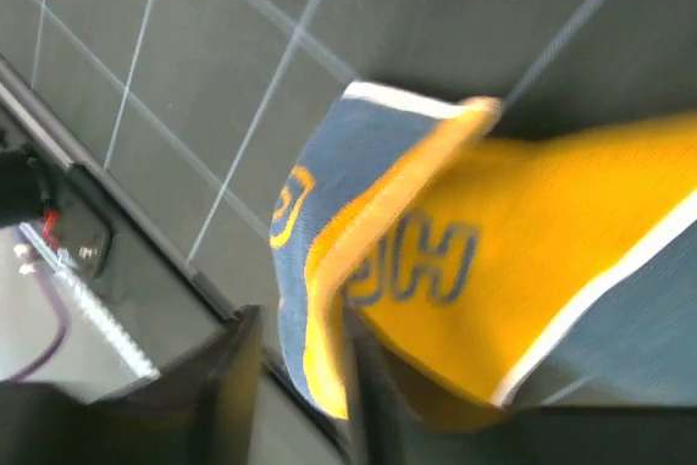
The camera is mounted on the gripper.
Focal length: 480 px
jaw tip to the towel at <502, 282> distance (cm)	10
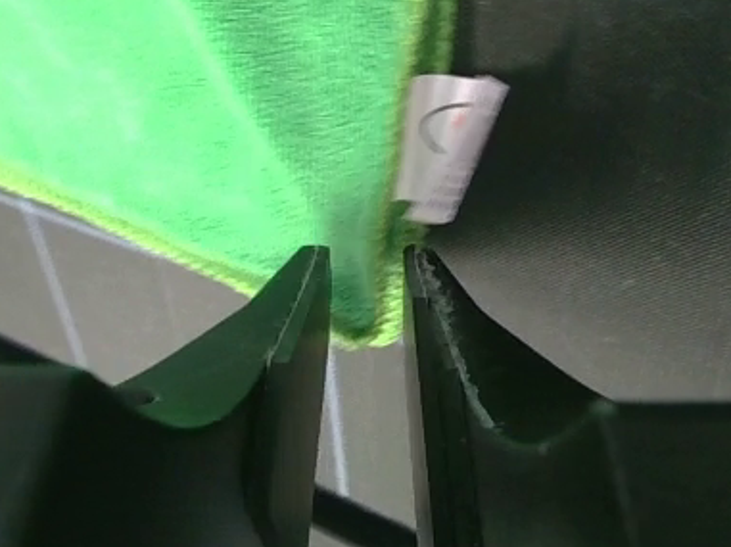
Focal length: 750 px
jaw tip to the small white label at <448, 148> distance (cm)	3
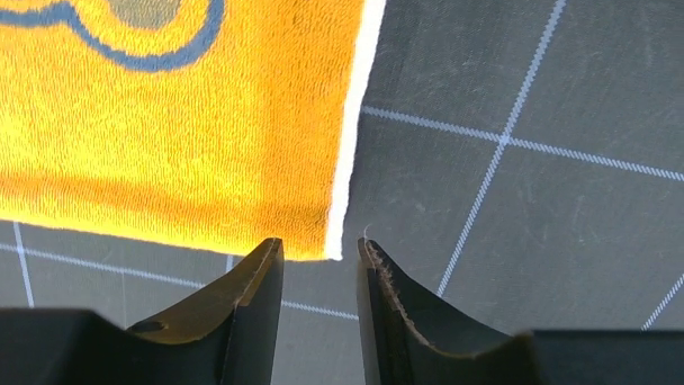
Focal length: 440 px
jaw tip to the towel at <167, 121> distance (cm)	8
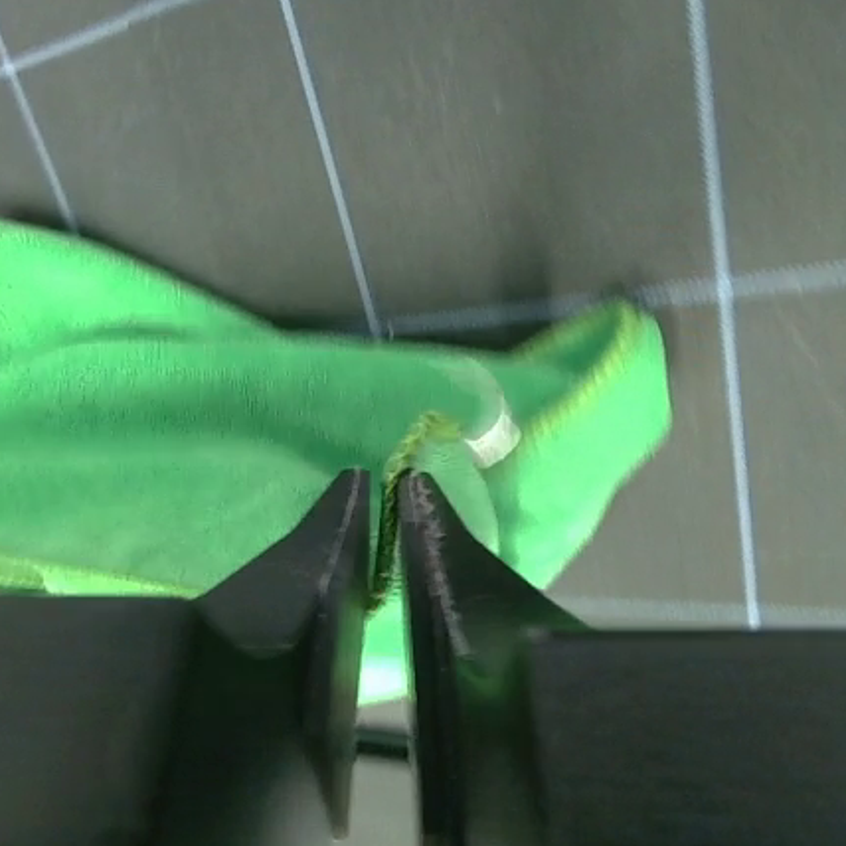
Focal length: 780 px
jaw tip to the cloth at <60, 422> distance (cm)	15
